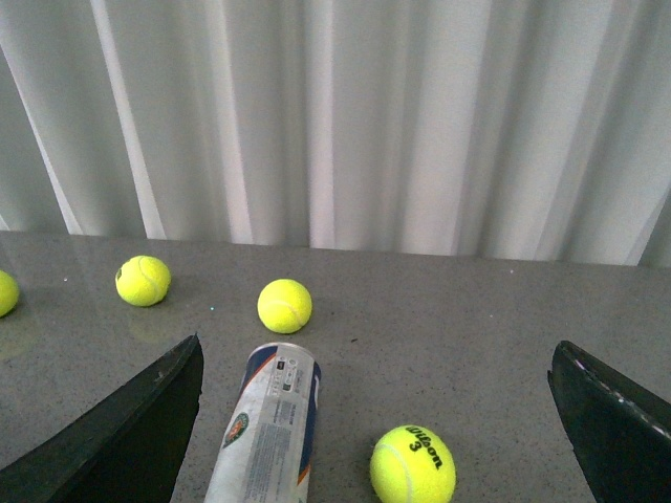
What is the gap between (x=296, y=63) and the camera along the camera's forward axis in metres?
0.590

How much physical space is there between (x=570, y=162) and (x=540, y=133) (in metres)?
0.067

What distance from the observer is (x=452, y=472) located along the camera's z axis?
321 mm

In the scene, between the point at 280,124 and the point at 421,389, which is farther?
the point at 280,124

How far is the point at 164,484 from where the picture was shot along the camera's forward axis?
83mm

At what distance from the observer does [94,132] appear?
0.671 m

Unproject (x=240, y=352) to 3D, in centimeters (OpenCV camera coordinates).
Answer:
(-11.4, 11.5, 49.9)

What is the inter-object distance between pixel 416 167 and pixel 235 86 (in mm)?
293

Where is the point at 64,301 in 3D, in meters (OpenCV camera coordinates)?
(-0.379, 0.062, 0.578)

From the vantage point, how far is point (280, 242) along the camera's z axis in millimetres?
744

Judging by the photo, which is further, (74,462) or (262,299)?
(262,299)

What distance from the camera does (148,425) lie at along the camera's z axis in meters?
0.075

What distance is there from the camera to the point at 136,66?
1.915ft

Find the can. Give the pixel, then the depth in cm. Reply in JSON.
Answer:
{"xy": [272, 427], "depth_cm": 32.1}

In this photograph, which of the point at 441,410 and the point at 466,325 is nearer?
the point at 441,410

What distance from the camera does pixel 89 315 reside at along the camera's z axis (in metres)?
0.552

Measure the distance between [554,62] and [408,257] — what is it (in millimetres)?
350

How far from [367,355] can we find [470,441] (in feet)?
0.489
